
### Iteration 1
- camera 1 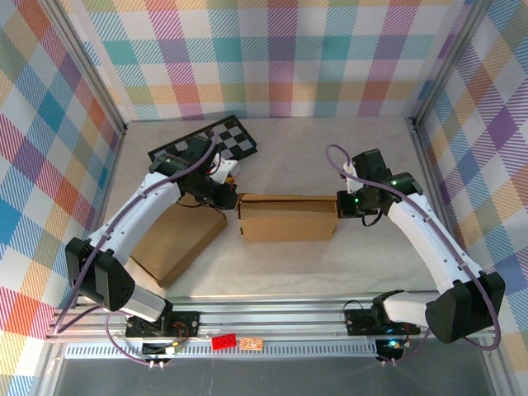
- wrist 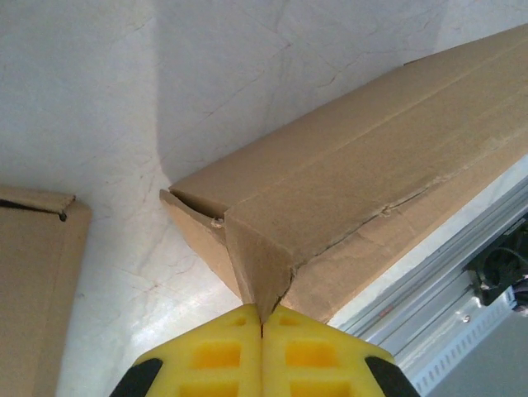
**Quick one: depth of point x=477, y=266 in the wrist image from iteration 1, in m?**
Roughly 0.416 m from the viewpoint.

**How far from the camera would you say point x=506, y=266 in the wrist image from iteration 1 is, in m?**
Point x=506, y=266 in the wrist image from iteration 1 sits about 0.430 m away.


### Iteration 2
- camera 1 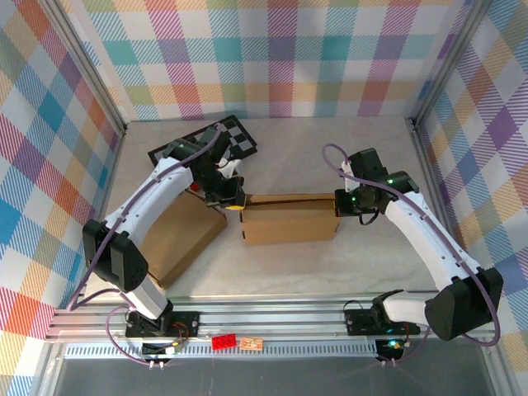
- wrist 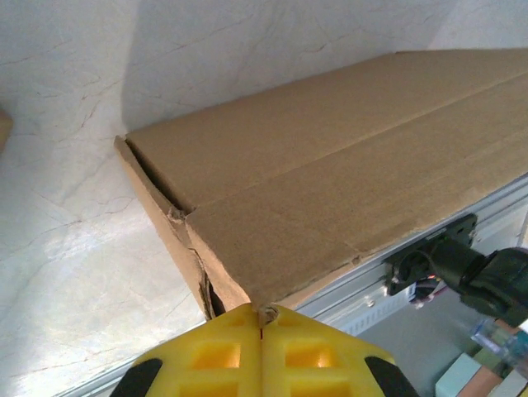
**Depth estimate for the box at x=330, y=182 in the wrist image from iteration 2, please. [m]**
About 0.130 m.

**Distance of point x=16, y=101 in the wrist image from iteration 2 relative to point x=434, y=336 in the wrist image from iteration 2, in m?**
About 0.746 m apart.

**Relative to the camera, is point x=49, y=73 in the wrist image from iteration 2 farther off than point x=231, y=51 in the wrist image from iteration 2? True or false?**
false

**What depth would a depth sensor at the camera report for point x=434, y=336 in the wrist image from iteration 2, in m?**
Its depth is about 0.641 m.

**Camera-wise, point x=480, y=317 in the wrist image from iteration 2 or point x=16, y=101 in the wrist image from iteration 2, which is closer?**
Point x=16, y=101 in the wrist image from iteration 2 is closer to the camera.

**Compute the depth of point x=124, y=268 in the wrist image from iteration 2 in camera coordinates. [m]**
0.270 m or so.

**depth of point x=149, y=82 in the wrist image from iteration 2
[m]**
0.229 m or so.

